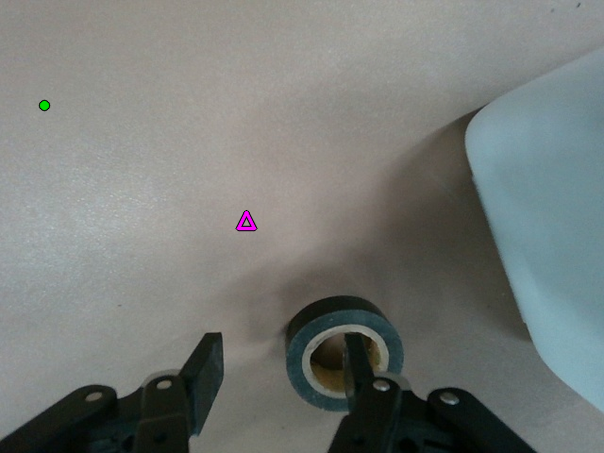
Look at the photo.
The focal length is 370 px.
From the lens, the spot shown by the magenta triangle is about 168 mm away.
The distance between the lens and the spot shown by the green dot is 153 mm.
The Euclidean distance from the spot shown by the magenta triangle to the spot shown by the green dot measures 98 mm.
